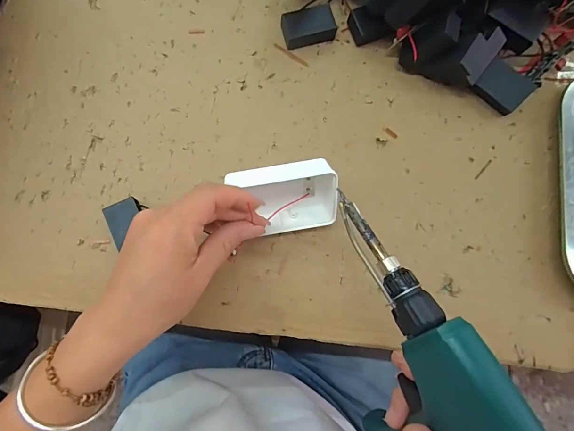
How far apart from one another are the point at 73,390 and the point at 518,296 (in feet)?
1.14

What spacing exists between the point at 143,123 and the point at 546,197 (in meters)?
0.38

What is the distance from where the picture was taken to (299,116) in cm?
32.9

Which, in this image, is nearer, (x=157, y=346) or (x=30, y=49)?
(x=30, y=49)

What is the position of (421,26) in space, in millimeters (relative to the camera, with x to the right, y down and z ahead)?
(118, -168, 318)

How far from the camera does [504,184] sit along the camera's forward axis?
32.8cm

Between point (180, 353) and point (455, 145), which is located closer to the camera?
point (455, 145)

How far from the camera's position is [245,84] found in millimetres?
332

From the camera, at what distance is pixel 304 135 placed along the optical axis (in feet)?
1.07

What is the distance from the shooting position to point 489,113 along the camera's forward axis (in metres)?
0.34

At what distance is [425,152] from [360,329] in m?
0.17

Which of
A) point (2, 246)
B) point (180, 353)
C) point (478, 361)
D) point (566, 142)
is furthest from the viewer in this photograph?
point (180, 353)

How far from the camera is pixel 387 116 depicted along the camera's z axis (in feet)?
1.10

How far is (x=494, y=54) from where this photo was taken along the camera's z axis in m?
0.32

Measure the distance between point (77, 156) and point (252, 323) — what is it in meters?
0.22

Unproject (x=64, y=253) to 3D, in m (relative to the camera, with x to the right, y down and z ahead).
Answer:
(-0.199, 0.034, 0.287)

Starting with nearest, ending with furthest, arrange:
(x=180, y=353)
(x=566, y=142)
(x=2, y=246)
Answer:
(x=2, y=246) → (x=566, y=142) → (x=180, y=353)

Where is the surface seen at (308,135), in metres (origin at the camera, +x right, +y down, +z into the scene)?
(0.019, -0.075, 0.326)

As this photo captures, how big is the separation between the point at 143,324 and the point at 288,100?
9.33 inches

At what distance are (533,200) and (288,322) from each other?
0.803 feet

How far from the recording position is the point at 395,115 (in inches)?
13.21

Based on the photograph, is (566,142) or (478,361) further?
(566,142)

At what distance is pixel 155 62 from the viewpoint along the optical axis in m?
0.33
